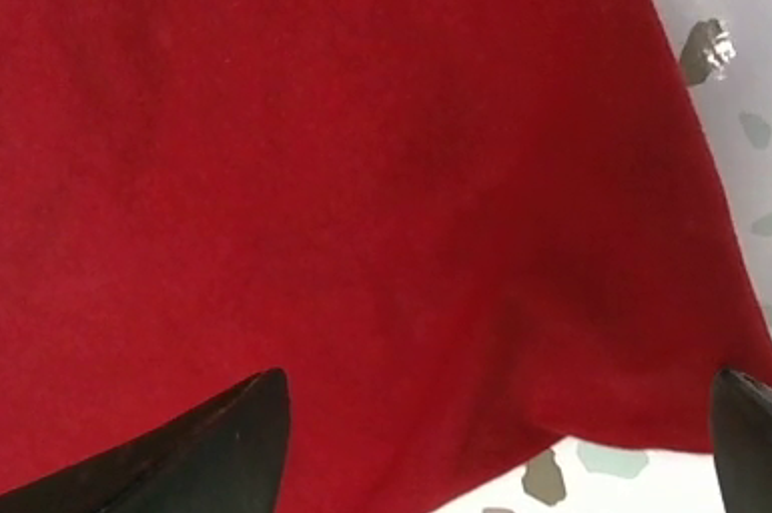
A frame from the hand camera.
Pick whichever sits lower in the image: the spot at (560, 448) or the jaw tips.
the spot at (560, 448)
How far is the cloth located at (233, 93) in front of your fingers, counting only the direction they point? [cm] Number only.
6.3
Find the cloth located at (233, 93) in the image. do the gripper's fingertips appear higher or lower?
lower
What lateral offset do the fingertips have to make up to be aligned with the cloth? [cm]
5.8 left
